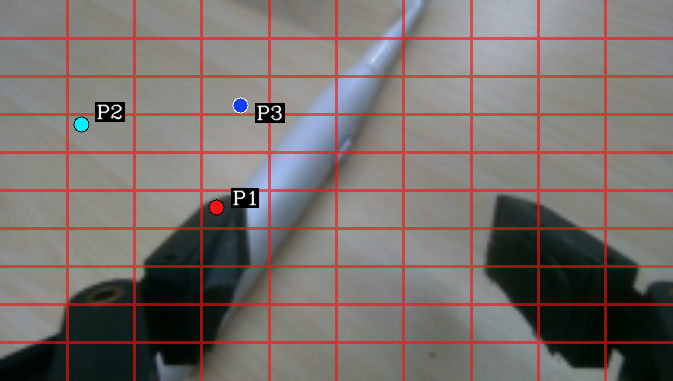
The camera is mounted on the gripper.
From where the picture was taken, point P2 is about 7.2 inches away.
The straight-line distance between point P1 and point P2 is 5.9 inches.
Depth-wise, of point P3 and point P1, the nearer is point P1.
